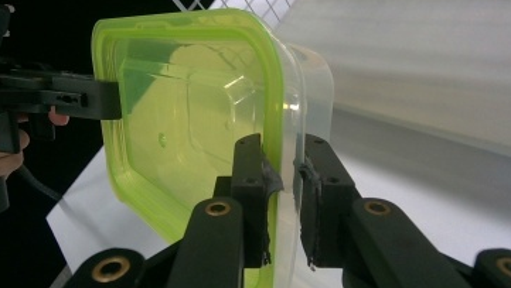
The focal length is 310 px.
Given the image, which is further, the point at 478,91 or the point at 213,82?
the point at 478,91

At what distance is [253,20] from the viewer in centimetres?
9.3

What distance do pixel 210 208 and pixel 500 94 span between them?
0.235 m

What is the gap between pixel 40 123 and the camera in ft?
0.766

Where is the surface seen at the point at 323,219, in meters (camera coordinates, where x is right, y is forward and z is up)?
(0.016, 0.075, -0.018)

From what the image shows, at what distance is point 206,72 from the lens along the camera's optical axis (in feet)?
0.540

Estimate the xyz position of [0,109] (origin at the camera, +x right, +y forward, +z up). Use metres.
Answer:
(-0.144, 0.171, 0.020)

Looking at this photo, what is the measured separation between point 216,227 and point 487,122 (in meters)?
0.222

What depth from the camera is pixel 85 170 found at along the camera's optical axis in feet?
1.558

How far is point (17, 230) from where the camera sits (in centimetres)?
105.4

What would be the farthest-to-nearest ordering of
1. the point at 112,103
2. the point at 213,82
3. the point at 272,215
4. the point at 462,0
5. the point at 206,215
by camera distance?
the point at 462,0, the point at 112,103, the point at 213,82, the point at 272,215, the point at 206,215

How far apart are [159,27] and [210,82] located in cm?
3.7

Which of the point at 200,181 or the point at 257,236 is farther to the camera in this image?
the point at 200,181

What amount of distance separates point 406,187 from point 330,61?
14.6 centimetres

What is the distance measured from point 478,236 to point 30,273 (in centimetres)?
142.6

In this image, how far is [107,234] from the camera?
1.230 ft

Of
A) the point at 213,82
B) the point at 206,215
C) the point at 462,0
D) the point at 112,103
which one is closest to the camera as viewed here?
the point at 206,215

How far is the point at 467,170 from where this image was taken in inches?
8.43

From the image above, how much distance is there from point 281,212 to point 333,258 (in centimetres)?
2.5

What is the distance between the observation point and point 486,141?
8.01 inches

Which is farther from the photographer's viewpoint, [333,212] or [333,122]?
[333,122]

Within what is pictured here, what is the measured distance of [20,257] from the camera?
1094mm

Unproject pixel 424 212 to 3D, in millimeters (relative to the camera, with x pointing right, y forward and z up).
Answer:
(118, 215, -48)
